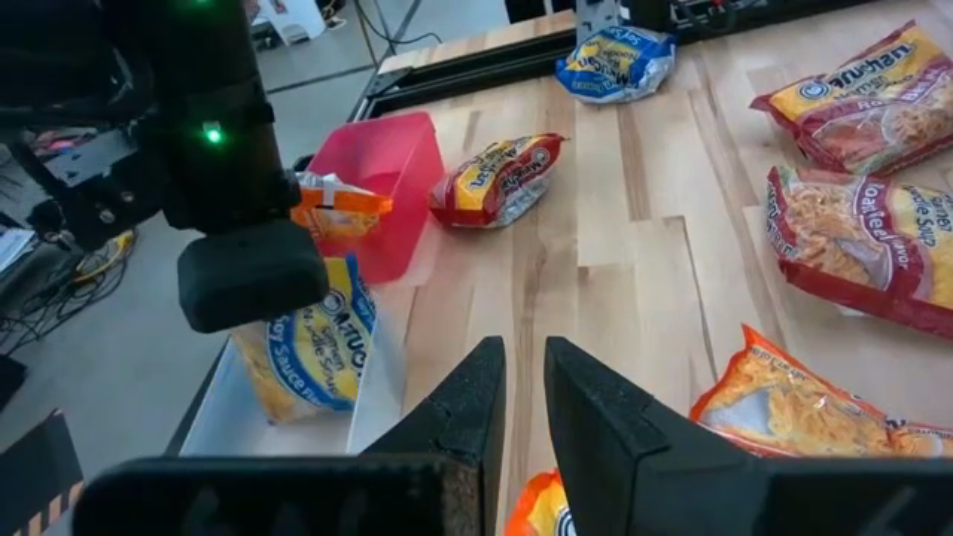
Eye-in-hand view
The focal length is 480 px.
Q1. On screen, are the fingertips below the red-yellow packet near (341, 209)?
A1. Yes

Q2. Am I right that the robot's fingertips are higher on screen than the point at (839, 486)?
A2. Yes

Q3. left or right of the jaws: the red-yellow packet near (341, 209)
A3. Left

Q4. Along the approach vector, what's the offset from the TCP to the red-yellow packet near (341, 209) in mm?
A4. ~279mm

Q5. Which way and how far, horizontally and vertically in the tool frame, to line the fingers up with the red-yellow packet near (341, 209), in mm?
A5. Left: 121mm and down: 28mm

